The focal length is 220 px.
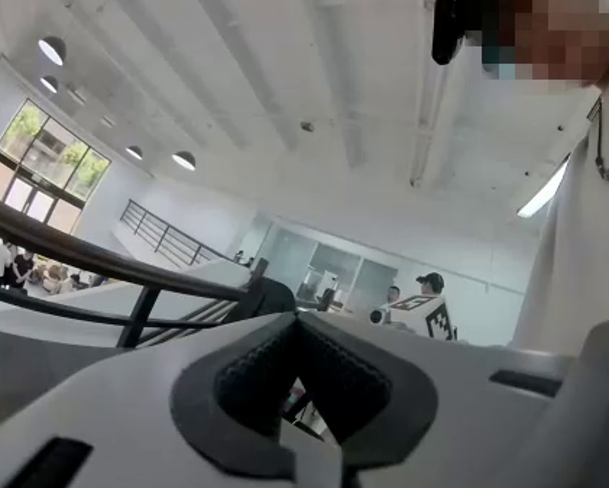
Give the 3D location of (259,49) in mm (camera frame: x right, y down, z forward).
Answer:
(-658, -2841, 2397)

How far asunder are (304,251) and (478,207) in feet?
13.141

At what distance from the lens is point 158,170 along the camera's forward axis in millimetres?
6297

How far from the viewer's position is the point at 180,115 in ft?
14.219

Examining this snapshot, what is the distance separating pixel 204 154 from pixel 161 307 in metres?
5.280

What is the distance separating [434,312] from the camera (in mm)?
246

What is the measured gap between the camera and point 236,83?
3108 millimetres

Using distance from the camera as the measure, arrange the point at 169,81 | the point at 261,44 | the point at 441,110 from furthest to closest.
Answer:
the point at 169,81, the point at 261,44, the point at 441,110

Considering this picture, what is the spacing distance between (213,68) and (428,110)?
3577 mm

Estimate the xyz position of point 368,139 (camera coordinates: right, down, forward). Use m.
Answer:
(1.110, -1.751, 3.358)

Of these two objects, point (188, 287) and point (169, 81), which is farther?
point (169, 81)

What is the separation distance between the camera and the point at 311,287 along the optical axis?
18.313 feet

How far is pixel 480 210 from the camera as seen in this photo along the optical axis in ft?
10.127

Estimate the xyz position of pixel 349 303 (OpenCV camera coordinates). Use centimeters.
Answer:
(107.0, 144.0, 522.3)

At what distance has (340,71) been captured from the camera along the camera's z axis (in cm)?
229.3

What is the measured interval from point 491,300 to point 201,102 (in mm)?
6328

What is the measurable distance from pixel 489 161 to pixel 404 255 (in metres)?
1.903

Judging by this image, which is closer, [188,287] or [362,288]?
[188,287]

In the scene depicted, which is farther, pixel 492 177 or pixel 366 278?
pixel 366 278

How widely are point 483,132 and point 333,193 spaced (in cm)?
271.0

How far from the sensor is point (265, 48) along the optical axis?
2.342 m

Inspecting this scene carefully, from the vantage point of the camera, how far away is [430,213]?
3405 mm

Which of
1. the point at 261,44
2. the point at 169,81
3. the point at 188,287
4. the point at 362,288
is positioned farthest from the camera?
the point at 362,288
